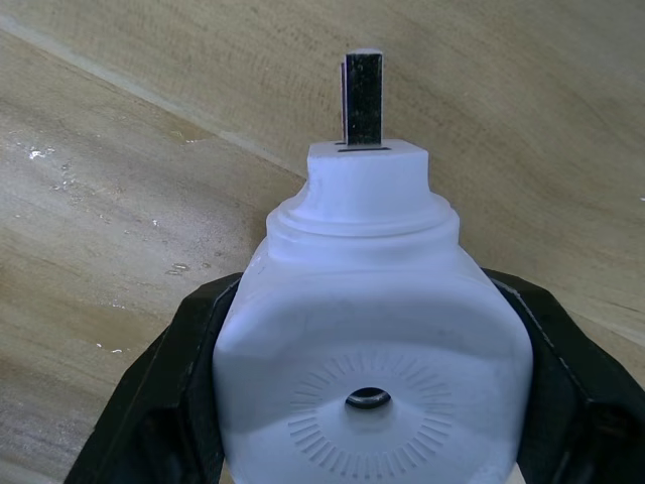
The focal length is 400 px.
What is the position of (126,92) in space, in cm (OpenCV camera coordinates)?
(-4.8, -3.6, 9.6)

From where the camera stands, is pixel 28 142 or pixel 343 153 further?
pixel 28 142

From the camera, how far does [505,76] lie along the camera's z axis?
95mm

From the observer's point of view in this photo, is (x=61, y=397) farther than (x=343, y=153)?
Yes

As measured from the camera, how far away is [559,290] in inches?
4.44

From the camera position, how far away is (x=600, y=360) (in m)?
0.061

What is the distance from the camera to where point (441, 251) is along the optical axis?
67mm

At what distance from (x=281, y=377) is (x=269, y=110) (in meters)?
0.064

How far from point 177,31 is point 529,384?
0.106 metres

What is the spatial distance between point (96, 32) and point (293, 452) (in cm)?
10.3

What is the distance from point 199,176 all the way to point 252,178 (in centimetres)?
1.4

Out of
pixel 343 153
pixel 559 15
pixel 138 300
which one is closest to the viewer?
pixel 343 153

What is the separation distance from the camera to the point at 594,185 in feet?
0.338

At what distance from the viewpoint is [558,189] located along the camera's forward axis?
103 mm

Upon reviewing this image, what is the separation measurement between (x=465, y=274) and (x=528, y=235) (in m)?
0.053

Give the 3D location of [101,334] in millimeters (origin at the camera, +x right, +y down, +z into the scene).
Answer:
(-65, 28, 115)

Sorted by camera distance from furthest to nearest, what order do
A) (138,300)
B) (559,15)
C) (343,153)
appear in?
(138,300) → (559,15) → (343,153)

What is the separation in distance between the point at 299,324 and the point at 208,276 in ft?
0.177

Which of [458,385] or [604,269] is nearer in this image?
[458,385]

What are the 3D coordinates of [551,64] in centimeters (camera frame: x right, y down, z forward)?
(5.6, -4.3, 9.4)

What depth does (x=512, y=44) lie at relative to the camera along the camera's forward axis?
0.093 meters

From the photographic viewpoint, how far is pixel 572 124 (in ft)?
0.322

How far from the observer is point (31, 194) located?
103mm
